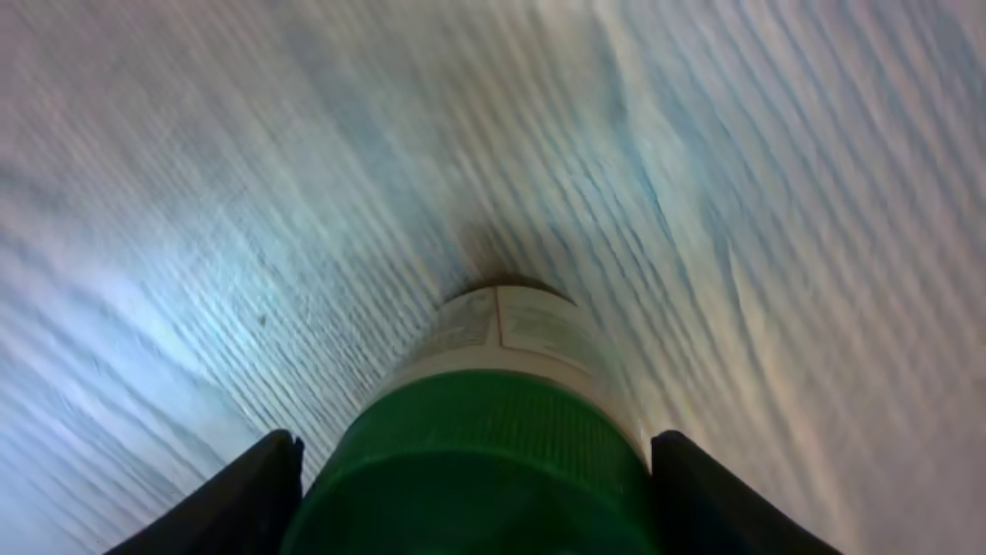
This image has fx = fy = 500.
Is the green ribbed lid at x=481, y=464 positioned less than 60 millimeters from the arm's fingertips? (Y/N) Y.
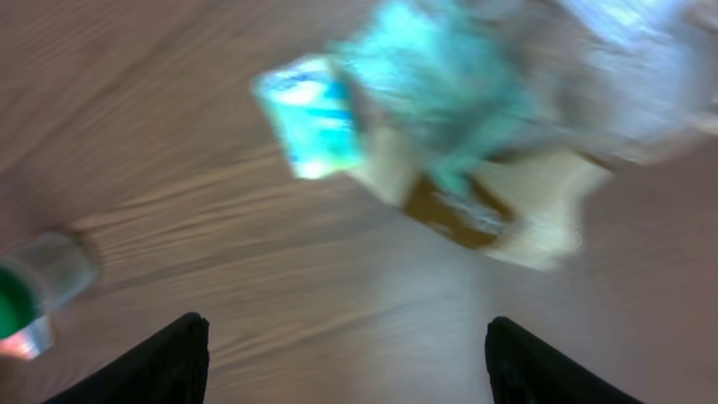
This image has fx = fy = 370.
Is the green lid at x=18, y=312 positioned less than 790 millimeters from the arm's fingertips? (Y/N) Y.
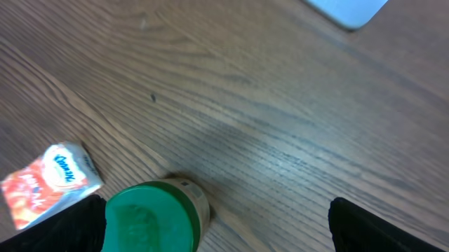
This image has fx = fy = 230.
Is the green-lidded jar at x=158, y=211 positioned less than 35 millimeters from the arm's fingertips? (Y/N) N.
